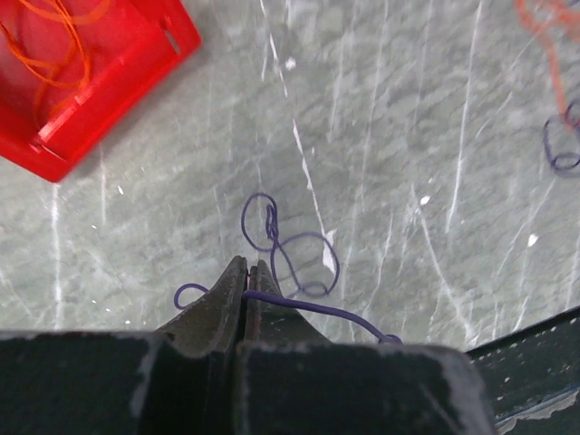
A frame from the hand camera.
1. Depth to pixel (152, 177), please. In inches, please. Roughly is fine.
10 in
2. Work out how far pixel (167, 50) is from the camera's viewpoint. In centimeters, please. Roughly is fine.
21 cm
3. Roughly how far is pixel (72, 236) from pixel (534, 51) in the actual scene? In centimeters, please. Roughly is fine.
37 cm
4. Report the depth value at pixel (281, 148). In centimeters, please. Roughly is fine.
27 cm
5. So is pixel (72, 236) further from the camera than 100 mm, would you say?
yes
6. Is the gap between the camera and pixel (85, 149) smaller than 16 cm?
no
